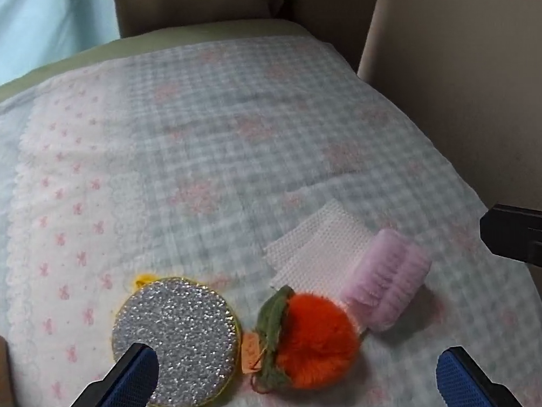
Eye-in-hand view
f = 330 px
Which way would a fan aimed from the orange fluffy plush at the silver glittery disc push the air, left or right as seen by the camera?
left
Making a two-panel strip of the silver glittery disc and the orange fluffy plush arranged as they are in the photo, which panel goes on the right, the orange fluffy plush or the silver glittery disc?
the orange fluffy plush
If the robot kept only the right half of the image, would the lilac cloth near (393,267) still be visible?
yes
